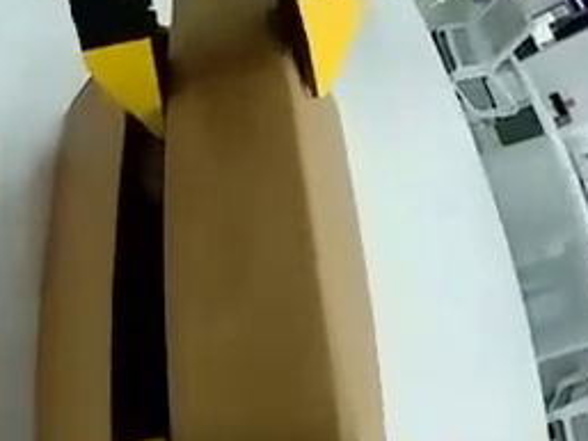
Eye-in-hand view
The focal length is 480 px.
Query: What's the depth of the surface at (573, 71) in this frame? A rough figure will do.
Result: About 397 cm.
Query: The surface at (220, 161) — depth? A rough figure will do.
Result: About 13 cm.
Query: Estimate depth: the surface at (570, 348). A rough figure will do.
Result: About 80 cm.
